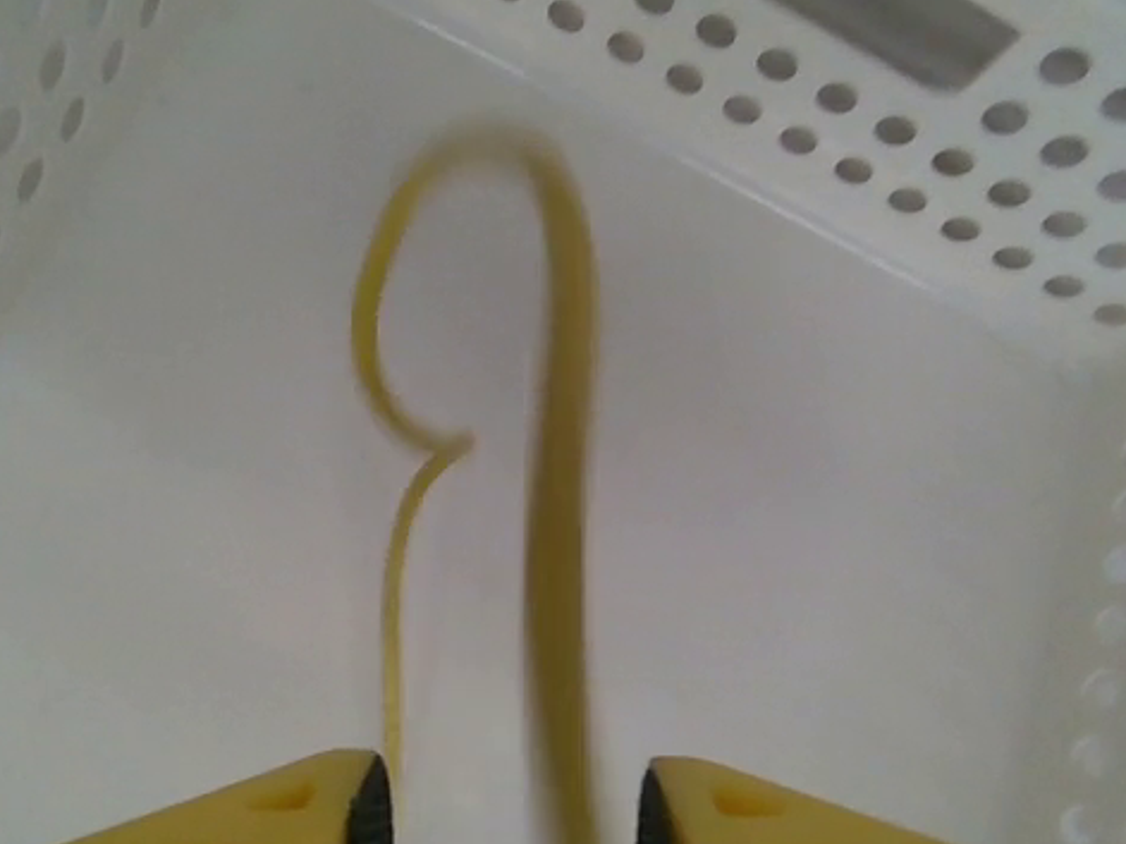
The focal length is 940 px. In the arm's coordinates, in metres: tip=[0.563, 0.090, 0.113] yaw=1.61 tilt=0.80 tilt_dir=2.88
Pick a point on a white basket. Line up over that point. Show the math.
White basket: at (940, 474)
Going straight down, the gripper lands at: (373, 775)
Gap right in the picture ≈ 0.130 m
Gap up in the picture ≈ 0.067 m
Picture right, in the arm's axes = (cos(yaw), sin(yaw)) = (cos(1.61), sin(1.61)) = (-0.039, 0.999)
Picture up, in the arm's axes = (-sin(yaw), cos(yaw)) = (-0.999, -0.039)
Move = gap right × picture right + gap up × picture up = 0.130 × (-0.039, 0.999) + 0.067 × (-0.999, -0.039) = (-0.072, 0.127) m
Target = tip + move = (0.563, 0.090) + (-0.072, 0.127) = (0.491, 0.217) m
Length of the move = √((-0.072)² + 0.127²) = 0.146 m
Already lined up (within 0.02 m)? 0.146 ≥ 0.02, so no
